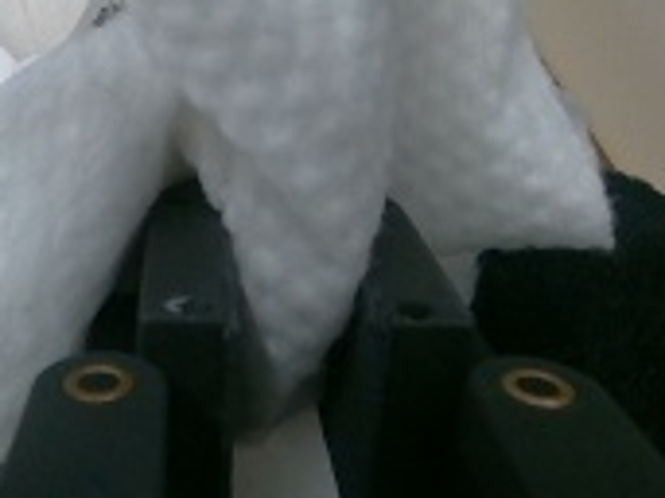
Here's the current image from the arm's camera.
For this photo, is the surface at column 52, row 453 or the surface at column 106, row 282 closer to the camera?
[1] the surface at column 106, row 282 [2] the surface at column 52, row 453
2

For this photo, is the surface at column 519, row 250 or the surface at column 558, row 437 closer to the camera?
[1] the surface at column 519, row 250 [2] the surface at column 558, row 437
2

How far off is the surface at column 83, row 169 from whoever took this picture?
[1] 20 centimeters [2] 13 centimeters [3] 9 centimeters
3

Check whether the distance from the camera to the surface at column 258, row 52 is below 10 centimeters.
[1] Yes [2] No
1

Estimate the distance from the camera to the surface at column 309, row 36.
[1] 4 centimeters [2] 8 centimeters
2

